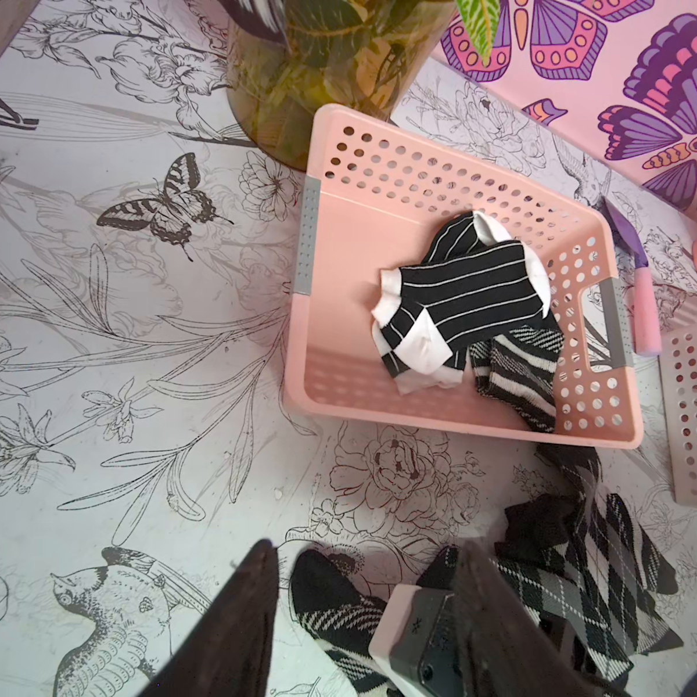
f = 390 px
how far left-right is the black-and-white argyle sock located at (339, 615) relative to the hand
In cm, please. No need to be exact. 2 cm to the left
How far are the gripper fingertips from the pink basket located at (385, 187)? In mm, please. 312 mm
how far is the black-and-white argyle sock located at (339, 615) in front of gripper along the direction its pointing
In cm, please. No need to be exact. 8 cm
